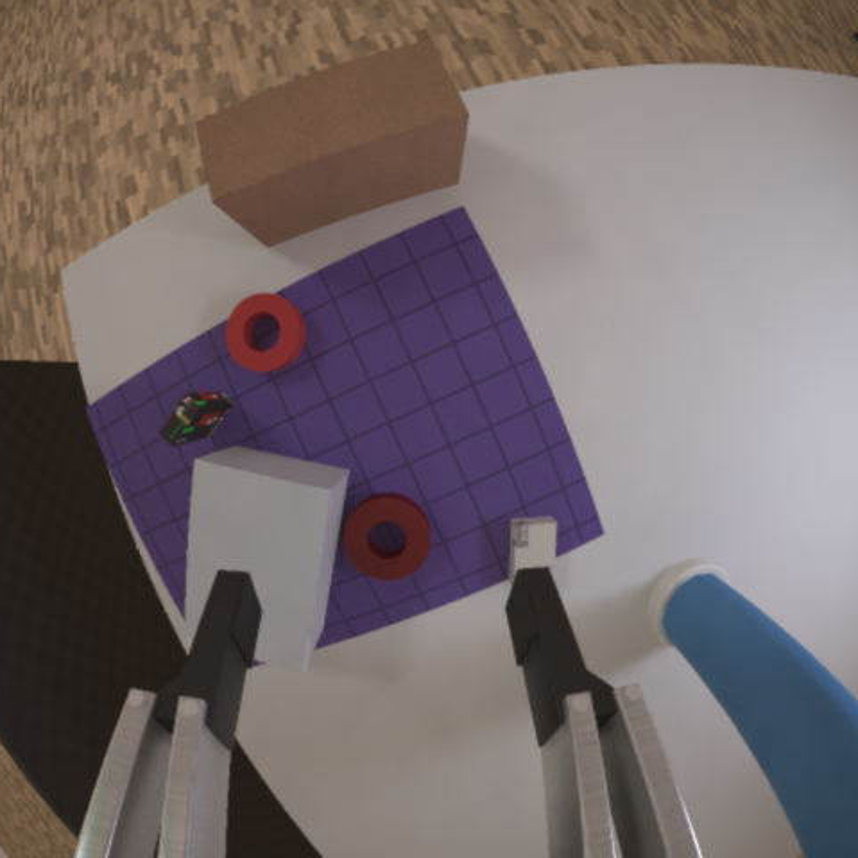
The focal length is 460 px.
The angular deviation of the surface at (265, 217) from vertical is 0°.
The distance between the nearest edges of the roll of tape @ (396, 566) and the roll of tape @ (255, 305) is 12.6 centimeters.
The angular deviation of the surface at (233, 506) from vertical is 90°.
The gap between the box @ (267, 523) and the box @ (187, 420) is 2.3 centimeters.
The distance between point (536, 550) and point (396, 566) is 11.4 centimeters.
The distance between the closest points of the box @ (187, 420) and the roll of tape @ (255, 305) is 3.3 centimeters.
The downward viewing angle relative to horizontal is 84°.
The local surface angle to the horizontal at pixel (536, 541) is 0°.
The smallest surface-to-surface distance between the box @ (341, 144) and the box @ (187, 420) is 12.9 centimeters.
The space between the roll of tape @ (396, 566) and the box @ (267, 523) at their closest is 0.6 centimeters.
